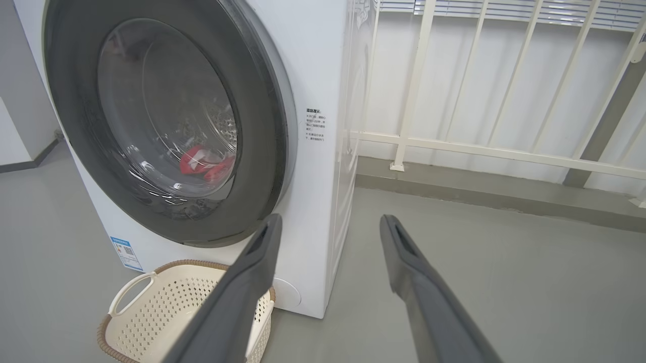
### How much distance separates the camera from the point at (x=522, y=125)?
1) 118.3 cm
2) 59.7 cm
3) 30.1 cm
1) 118.3 cm

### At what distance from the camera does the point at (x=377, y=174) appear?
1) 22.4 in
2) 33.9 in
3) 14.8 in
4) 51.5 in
4) 51.5 in

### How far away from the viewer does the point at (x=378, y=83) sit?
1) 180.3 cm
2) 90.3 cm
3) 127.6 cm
3) 127.6 cm

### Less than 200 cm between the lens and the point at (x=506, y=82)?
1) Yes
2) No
1) Yes

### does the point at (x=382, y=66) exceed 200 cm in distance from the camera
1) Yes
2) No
2) No

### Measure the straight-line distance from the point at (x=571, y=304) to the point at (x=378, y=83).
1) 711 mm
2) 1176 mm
2) 1176 mm

